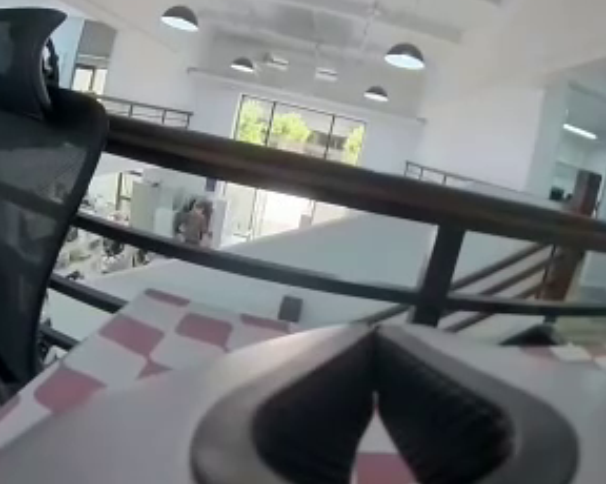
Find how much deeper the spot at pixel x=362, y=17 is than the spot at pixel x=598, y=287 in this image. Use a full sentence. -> Behind the spot at pixel x=598, y=287, at a greater camera distance, sits the spot at pixel x=362, y=17, by 1.11 metres.
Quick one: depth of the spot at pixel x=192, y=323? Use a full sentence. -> The estimated depth of the spot at pixel x=192, y=323 from the camera is 0.51 metres.
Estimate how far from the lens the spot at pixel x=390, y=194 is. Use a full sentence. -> The distance between the camera and the spot at pixel x=390, y=194 comes out to 0.53 metres.
